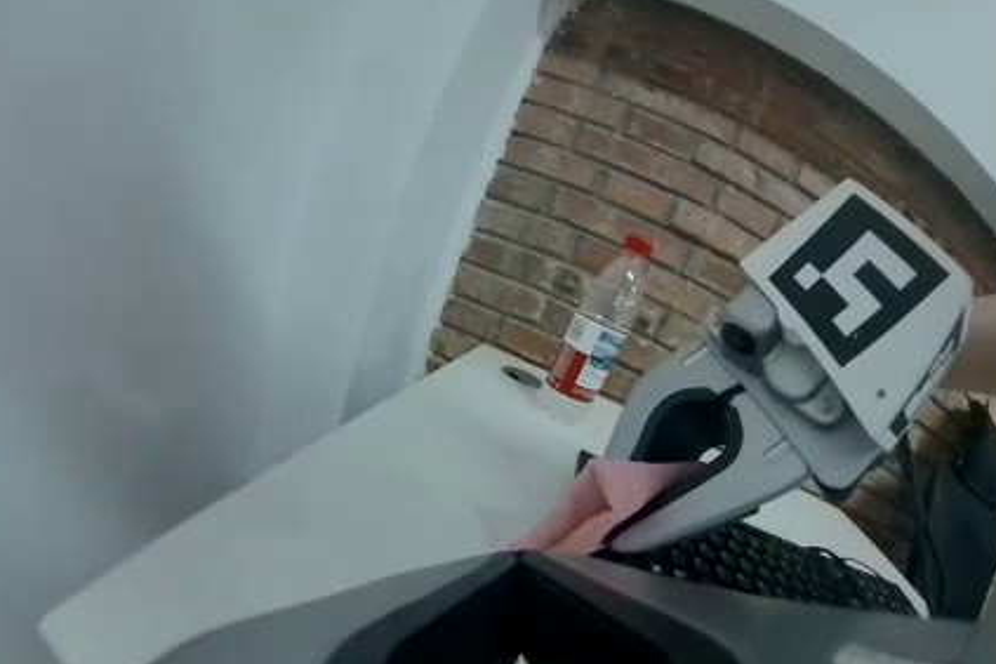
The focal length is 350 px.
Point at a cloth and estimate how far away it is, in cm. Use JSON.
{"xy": [611, 490], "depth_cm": 14.5}
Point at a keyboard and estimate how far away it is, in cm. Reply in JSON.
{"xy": [742, 559], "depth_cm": 22.6}
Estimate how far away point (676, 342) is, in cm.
55.9
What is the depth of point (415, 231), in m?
0.462
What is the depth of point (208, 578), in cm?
10.9
